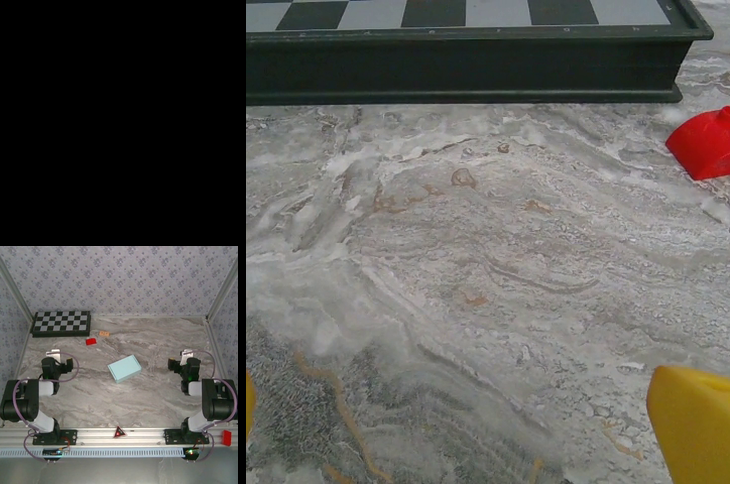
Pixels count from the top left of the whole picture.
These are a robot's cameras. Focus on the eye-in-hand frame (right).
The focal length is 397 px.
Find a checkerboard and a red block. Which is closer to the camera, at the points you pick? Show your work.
Checkerboard: pixel (418, 41), depth ~ 23.3 cm
Red block: pixel (719, 141), depth ~ 20.4 cm
Comparison: 20.4 < 23.3
Answer: red block
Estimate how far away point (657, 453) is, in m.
0.136
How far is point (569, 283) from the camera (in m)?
0.178
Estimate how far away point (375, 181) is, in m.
0.221
